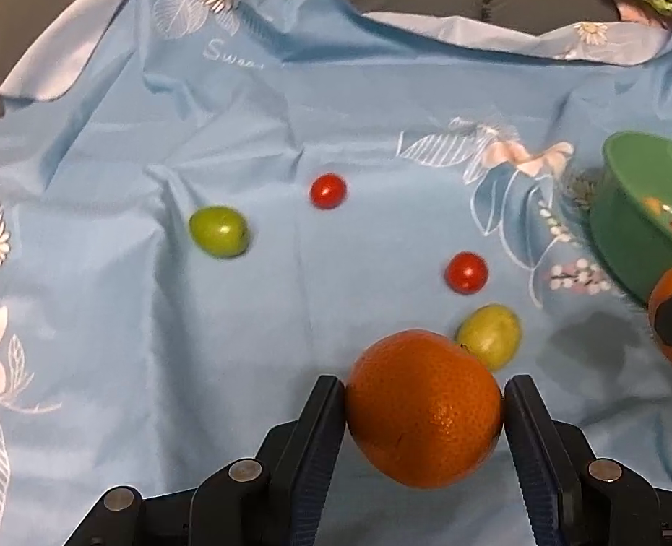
Q1. Which sits in front relative to the camera, the spot at pixel x=531, y=306 or the spot at pixel x=324, y=137?
A1. spot at pixel x=531, y=306

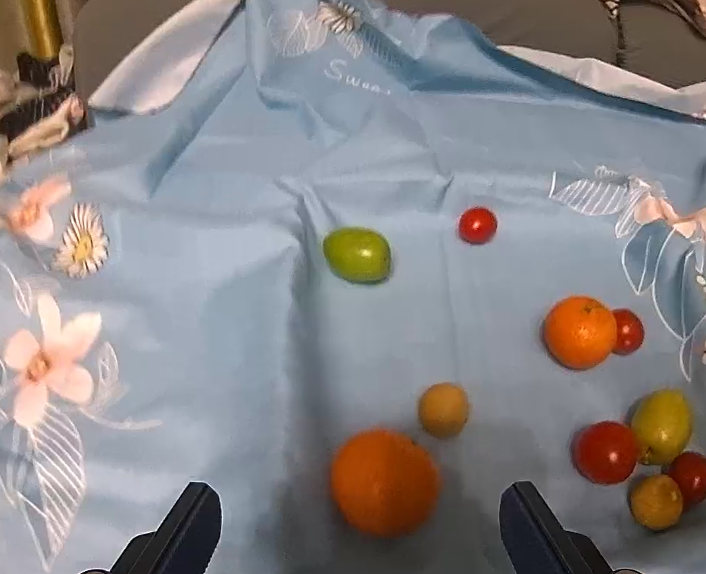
Q2. Which sits in front relative to the camera, the spot at pixel x=48, y=459 or the spot at pixel x=269, y=492?
A2. spot at pixel x=269, y=492

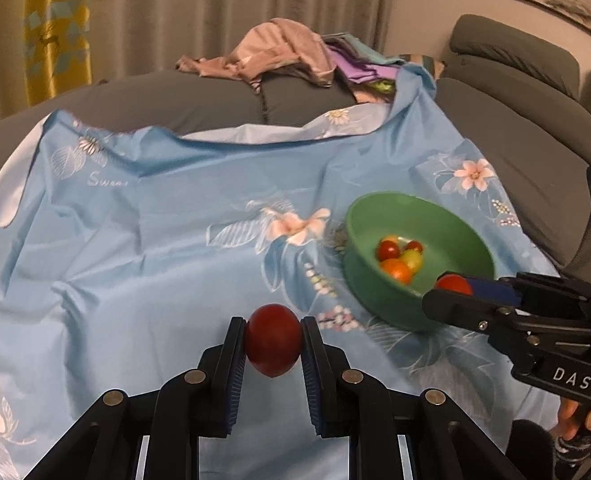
Q3. Which sits in front relative to the camera, the spot at pixel x=438, y=315 or the spot at pixel x=213, y=22?
A3. spot at pixel x=438, y=315

